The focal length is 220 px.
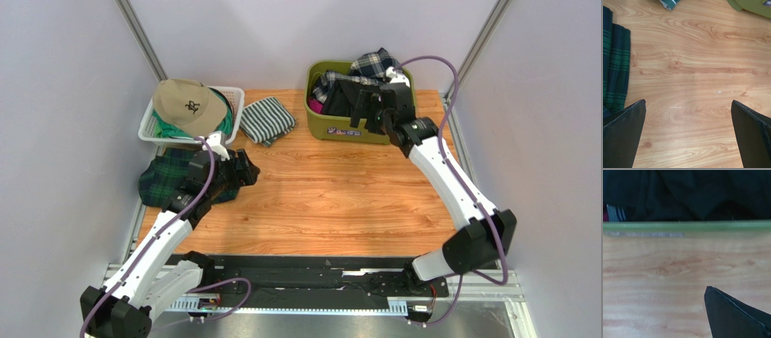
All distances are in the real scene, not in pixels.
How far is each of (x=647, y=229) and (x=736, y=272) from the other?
207 millimetres

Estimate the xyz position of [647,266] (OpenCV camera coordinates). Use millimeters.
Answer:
(-73, 23, 401)

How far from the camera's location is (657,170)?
0.957ft

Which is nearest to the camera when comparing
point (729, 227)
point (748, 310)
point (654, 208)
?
point (748, 310)

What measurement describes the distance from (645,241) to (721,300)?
303mm

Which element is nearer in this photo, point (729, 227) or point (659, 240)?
point (729, 227)

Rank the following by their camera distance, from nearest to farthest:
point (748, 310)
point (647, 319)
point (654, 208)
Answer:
point (748, 310)
point (654, 208)
point (647, 319)

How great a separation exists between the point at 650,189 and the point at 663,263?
152 mm

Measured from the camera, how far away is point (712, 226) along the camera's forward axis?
231 millimetres

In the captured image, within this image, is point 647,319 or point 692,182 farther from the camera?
point 647,319

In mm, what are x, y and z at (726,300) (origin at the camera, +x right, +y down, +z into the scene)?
(20, 24, 118)

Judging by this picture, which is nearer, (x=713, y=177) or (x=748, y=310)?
(x=748, y=310)

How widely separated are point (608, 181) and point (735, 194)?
0.163 m

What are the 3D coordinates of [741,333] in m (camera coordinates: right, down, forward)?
(0.023, 0.034, 0.099)

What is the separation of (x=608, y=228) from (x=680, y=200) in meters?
0.091

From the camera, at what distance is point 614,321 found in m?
0.391

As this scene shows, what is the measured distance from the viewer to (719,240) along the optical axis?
39.9 cm

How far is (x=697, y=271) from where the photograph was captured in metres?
0.395

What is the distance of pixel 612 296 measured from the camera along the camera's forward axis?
39.8cm

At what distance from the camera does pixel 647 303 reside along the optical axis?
392 mm

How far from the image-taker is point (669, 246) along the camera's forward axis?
40.3cm

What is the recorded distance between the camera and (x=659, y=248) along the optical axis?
1.325 feet

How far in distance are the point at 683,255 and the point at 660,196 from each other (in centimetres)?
14.1
